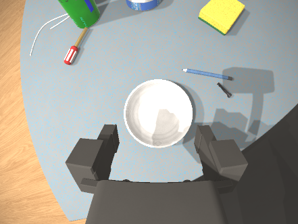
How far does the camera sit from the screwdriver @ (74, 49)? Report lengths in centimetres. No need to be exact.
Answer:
Approximately 28cm.
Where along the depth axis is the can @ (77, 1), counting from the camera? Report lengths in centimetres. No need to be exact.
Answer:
Its depth is about 21cm.
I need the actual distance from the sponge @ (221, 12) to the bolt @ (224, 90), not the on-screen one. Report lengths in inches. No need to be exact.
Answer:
Roughly 7in.
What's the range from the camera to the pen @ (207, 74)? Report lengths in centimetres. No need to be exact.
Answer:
The camera is 26cm from the pen @ (207, 74).
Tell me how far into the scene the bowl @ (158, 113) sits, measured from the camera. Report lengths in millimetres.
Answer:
Maybe 267mm.
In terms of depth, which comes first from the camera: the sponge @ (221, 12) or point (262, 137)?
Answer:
the sponge @ (221, 12)
